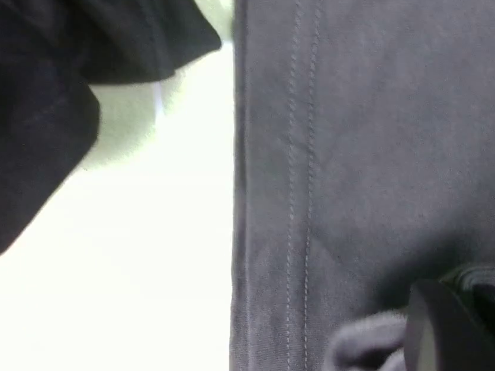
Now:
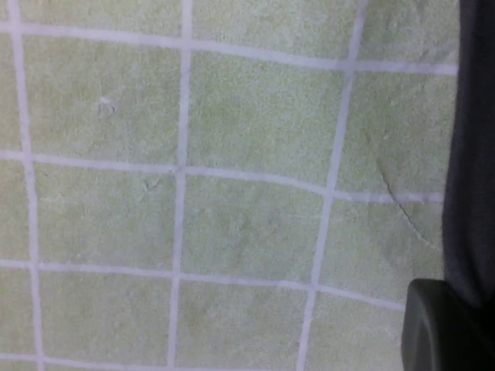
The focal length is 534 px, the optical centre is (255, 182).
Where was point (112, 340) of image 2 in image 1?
out of view
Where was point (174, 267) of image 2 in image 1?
out of view
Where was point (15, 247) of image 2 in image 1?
out of view
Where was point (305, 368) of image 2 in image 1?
out of view
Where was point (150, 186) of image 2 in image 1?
out of view
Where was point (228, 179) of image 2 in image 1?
out of view
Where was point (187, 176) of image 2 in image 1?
out of view
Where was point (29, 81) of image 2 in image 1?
out of view
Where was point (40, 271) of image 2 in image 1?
out of view
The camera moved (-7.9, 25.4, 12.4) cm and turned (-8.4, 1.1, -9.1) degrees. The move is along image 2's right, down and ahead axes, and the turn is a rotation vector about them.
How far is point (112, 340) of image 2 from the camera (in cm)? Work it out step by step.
Match in image 1: out of view, so can't triangulate
Estimated depth ≈ 19.4 cm
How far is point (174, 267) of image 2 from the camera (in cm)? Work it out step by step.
Match in image 1: out of view, so can't triangulate
Estimated depth ≈ 18.1 cm
